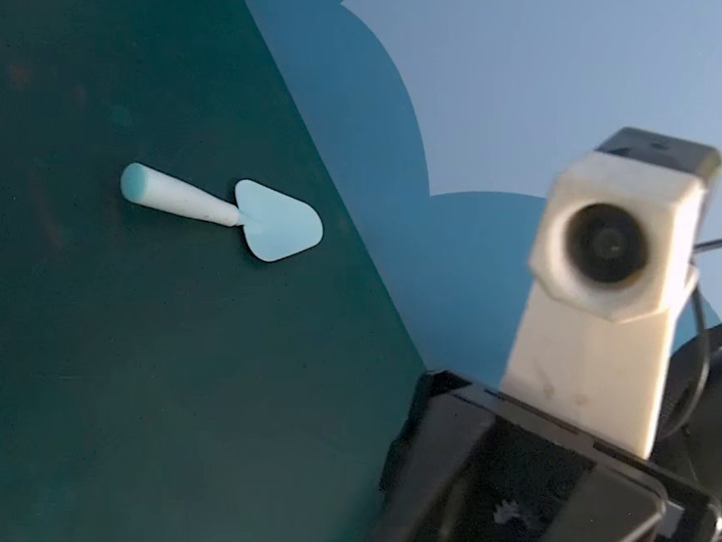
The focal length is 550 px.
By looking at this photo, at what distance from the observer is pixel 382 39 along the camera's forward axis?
2.141 ft

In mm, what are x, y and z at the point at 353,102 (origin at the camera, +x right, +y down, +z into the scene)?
(-5, -174, 686)

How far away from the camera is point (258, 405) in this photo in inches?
17.87

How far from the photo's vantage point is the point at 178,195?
1.448 feet

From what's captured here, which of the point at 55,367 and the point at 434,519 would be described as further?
the point at 55,367

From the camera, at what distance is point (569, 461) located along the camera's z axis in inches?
5.96

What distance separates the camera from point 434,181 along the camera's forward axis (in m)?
0.67

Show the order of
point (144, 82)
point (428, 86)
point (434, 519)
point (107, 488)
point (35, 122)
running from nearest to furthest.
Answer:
1. point (434, 519)
2. point (107, 488)
3. point (35, 122)
4. point (144, 82)
5. point (428, 86)

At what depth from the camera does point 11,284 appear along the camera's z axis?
0.35 m

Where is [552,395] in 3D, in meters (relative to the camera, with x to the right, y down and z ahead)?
(0.061, 0.037, 0.166)

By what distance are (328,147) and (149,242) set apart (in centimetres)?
31.3

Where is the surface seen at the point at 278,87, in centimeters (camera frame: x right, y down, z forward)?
(-8.4, -17.3, 63.8)

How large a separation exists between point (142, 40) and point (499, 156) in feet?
1.16

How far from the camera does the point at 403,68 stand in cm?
65.0

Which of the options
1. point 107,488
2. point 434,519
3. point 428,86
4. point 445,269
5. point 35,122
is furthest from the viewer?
point 445,269

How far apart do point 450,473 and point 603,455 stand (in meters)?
0.04

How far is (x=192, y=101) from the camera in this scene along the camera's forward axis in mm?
531

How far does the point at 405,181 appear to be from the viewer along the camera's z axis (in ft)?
2.24

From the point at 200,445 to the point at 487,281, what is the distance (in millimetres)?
394

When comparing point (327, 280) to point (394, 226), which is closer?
point (327, 280)

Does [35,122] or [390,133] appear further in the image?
[390,133]

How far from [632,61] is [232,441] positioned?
1.602 ft
